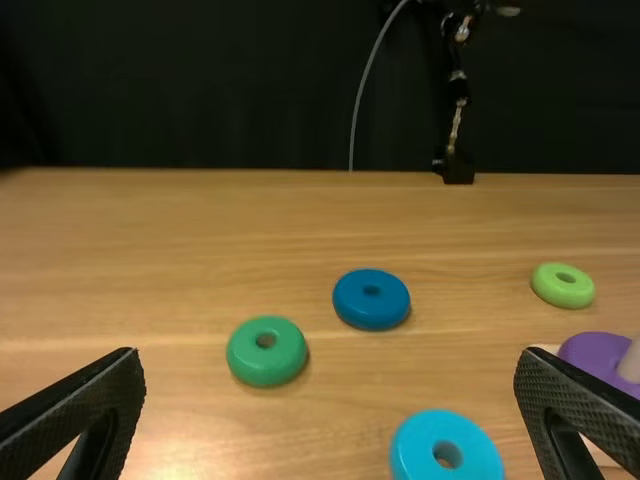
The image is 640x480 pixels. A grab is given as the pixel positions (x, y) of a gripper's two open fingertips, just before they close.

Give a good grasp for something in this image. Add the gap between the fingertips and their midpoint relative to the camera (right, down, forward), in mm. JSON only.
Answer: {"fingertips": [[212, 361], [319, 352]], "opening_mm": 79, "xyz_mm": [-42, 88, 289]}

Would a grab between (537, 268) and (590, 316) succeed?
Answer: Yes

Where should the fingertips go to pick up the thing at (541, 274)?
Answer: [[519, 274], [603, 307]]

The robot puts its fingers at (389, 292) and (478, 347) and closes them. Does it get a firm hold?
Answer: No

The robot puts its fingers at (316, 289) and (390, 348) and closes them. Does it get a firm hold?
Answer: No

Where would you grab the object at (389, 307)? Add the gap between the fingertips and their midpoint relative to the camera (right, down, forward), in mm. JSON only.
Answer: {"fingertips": [[320, 296], [420, 312]], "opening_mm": 88, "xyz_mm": [41, 58, 345]}

